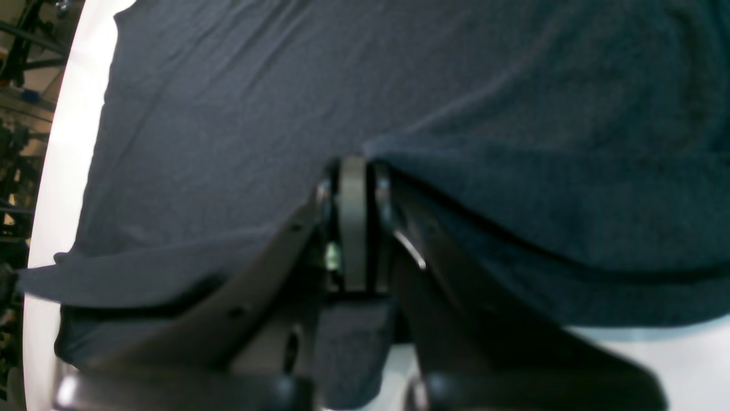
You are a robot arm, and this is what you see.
<question>Find the depth of the spot at pixel column 438, row 233. Use cm.</question>
<answer>8.1</answer>
<question>What's the straight distance from the spot at pixel column 505, row 165 over to the spot at pixel column 406, row 90? Use cm.</question>
<answer>8.5</answer>
<question>At what distance from the camera does the spot at pixel column 691, row 60 appear? Use cm.</question>
<answer>12.7</answer>
<question>Can you tell how far the spot at pixel column 522, row 285 is from the camera? Use cm.</question>
<answer>13.2</answer>
